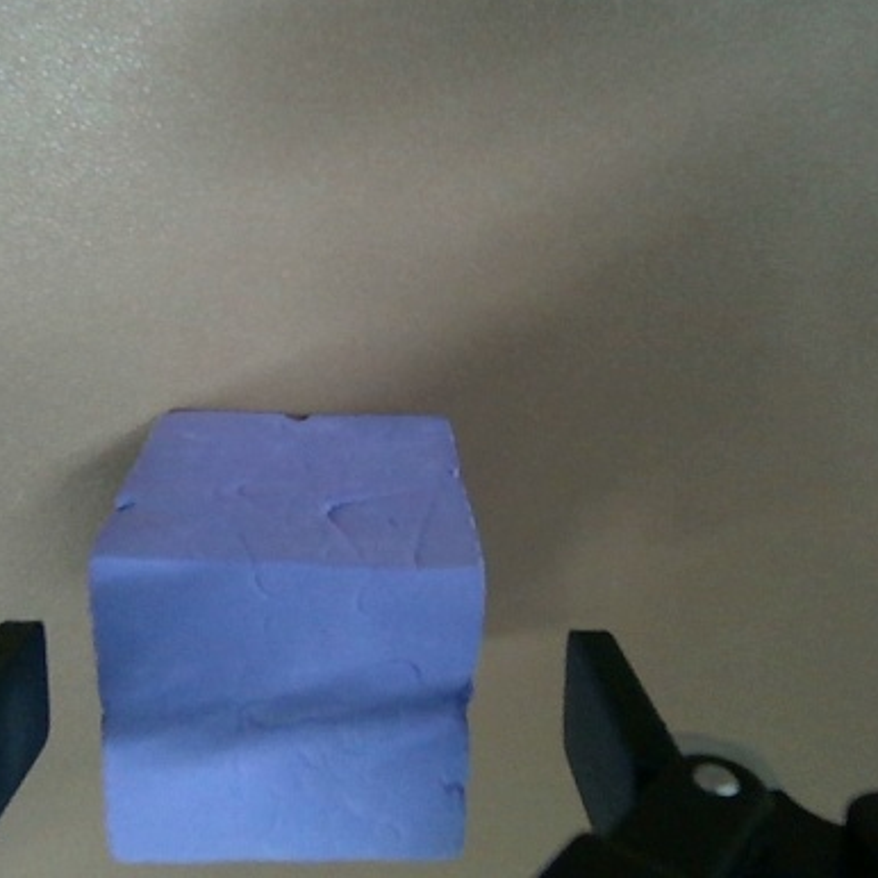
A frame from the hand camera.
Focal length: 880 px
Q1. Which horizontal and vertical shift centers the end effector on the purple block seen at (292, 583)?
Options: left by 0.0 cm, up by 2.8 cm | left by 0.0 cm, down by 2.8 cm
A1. left by 0.0 cm, up by 2.8 cm

